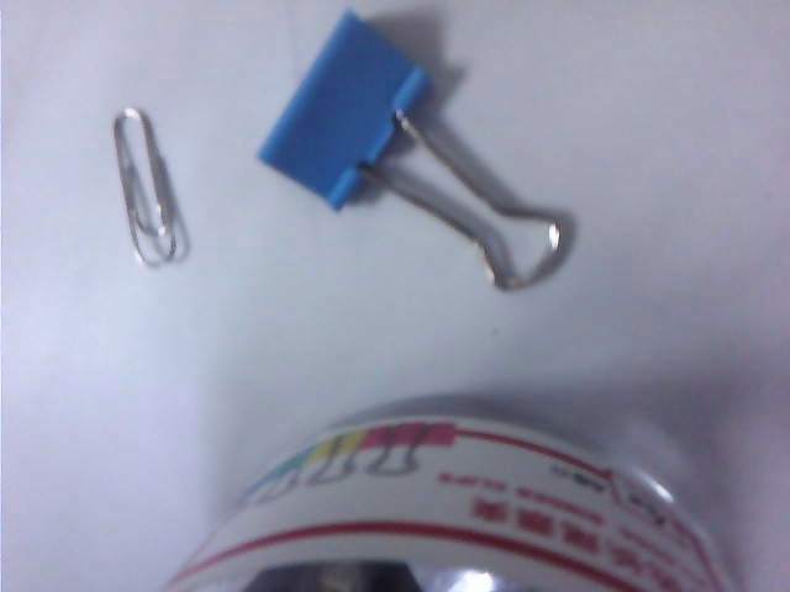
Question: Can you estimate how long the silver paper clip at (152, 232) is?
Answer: 0.028 m

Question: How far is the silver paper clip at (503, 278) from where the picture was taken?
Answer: 0.092 m

